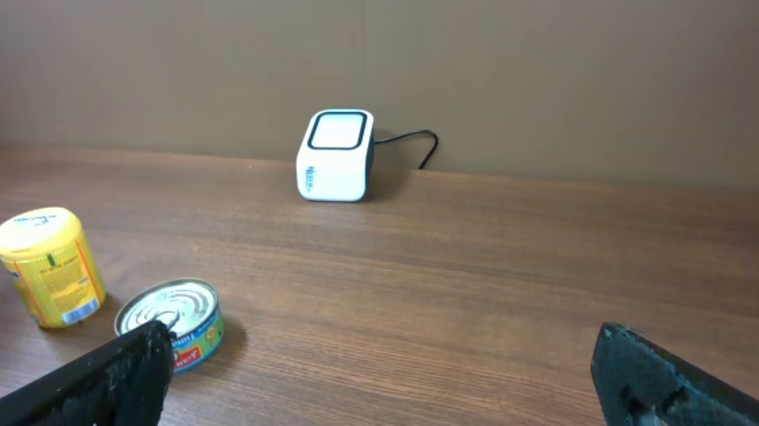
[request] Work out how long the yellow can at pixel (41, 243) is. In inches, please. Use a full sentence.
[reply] Along its longest axis, the yellow can at pixel (41, 243) measures 3.9 inches.
